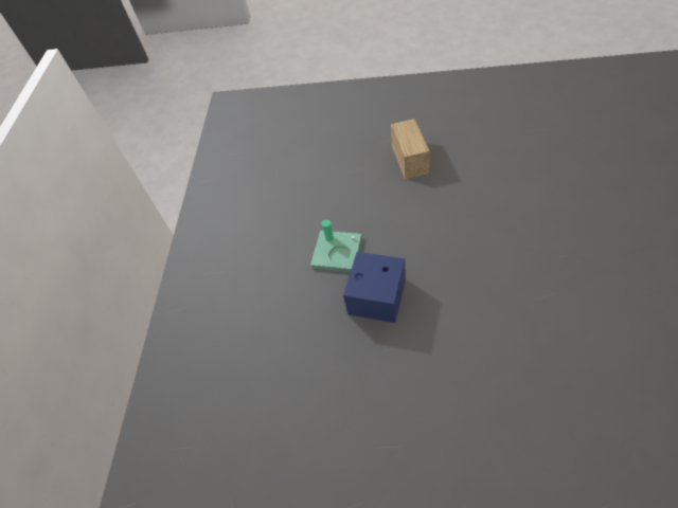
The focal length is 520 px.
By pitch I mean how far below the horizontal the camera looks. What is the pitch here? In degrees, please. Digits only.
53
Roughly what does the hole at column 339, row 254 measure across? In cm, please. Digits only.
3.0
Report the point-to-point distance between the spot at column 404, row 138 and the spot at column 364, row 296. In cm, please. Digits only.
28.4
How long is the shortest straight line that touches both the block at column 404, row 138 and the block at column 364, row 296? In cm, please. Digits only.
17.9
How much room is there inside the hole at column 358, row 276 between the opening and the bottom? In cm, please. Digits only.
0.4
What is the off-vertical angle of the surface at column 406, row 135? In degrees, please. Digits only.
90
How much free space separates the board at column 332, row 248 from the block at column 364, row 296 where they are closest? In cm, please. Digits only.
0.7
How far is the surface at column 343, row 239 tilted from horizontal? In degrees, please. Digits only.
1
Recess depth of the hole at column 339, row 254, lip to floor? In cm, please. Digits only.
0.5
